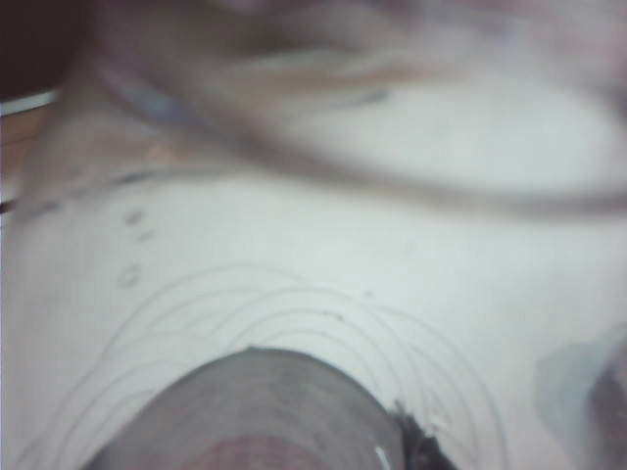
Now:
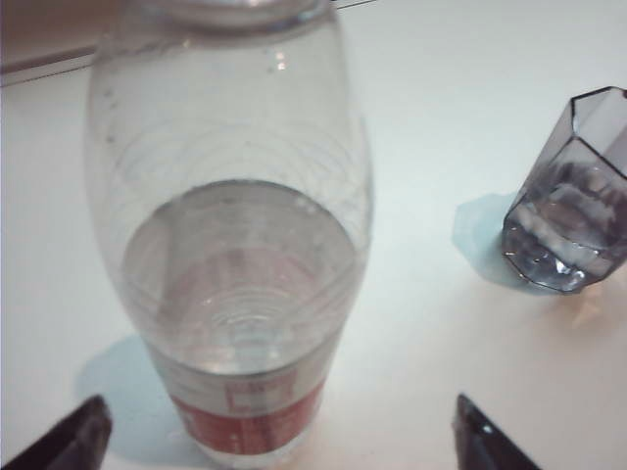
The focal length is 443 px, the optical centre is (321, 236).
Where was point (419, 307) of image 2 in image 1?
out of view
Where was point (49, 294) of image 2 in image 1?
out of view
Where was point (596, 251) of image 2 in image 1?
out of view
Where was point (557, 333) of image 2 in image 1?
out of view
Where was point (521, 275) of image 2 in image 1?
out of view
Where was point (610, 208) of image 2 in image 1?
out of view
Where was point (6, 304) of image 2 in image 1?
out of view
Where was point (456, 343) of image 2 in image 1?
out of view
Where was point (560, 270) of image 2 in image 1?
out of view
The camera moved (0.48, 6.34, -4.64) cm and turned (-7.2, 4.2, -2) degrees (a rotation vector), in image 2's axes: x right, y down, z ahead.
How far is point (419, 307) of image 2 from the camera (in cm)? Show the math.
In image 1: out of view, so can't triangulate
Estimated depth ≈ 26.6 cm
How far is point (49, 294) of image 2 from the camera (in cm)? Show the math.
In image 1: out of view, so can't triangulate
Estimated depth ≈ 24.9 cm
